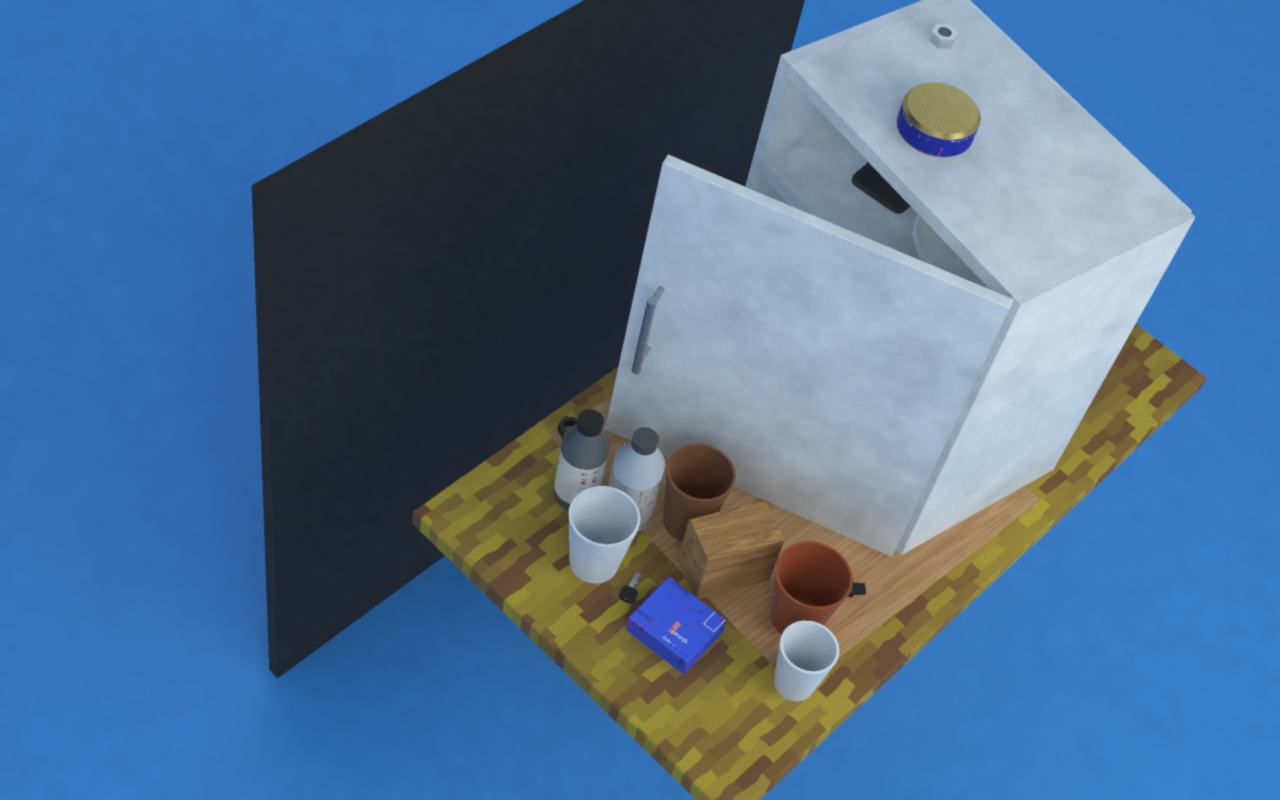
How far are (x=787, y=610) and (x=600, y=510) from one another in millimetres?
243

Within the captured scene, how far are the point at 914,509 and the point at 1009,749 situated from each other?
3.171 ft

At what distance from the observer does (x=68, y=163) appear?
3.401 meters

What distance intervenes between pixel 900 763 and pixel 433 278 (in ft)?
3.701

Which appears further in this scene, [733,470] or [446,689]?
[446,689]

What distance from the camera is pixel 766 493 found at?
2.218 meters

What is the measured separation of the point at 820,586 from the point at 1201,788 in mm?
1149

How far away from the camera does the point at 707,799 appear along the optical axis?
1.991 meters

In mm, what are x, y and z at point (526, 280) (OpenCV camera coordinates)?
(-159, -168, 2574)

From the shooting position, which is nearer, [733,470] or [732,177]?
[733,470]

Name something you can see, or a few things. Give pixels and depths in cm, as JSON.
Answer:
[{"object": "cup", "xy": [809, 584], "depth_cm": 213.7}, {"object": "key", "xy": [630, 590], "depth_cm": 212.5}]

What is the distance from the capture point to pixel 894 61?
2.033 m

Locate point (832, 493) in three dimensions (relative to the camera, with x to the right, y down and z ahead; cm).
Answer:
(22.7, 11.0, 216.5)

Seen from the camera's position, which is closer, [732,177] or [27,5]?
[732,177]

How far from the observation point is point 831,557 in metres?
2.094

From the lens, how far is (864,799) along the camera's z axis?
9.361 ft

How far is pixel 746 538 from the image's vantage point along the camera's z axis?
6.848ft

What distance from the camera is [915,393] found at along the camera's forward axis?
1.982 meters
